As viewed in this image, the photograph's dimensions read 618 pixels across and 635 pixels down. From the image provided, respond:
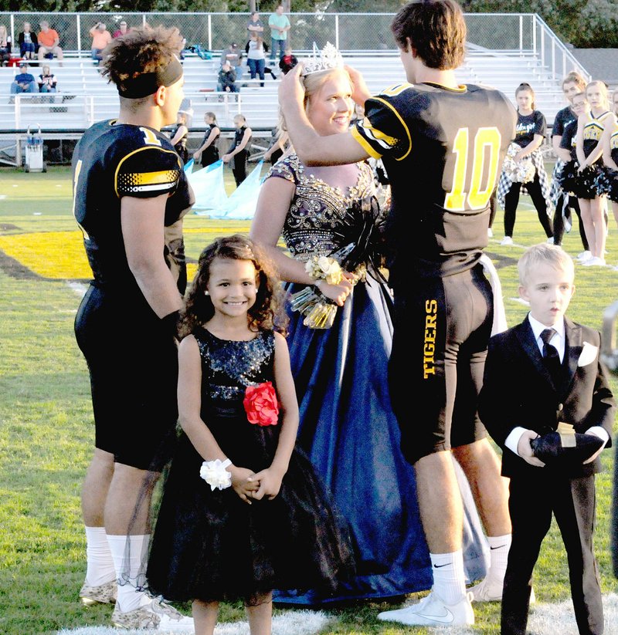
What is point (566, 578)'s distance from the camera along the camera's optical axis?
3.87 m

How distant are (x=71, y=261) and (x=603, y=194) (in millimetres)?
6022

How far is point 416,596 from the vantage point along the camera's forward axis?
3.77 meters

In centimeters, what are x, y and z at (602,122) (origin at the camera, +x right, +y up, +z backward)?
(316, 211, -1128)

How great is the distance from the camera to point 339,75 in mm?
3908

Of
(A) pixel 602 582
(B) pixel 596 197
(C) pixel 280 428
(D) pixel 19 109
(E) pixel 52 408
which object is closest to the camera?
(C) pixel 280 428

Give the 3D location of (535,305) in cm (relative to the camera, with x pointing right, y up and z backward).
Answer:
(70, 4, -321)

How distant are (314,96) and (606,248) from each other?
9368 millimetres

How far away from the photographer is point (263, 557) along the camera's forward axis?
309cm

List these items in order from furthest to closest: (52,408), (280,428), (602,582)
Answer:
(52,408) → (602,582) → (280,428)

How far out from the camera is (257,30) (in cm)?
3178

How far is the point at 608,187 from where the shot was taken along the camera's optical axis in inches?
440

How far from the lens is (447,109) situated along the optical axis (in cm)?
326

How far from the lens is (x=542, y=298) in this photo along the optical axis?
10.5 ft

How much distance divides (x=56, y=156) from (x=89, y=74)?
14.3ft

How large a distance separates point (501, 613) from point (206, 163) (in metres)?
20.1

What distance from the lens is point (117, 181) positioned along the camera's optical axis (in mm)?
3328

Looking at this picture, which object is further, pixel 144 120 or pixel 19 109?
pixel 19 109

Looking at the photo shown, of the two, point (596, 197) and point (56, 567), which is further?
point (596, 197)

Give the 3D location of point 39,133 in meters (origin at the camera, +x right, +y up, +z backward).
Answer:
(-7.07, 4.83, -27.48)

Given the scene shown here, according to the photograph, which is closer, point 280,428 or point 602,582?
point 280,428

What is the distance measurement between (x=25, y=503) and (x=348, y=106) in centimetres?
231

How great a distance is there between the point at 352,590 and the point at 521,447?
969mm
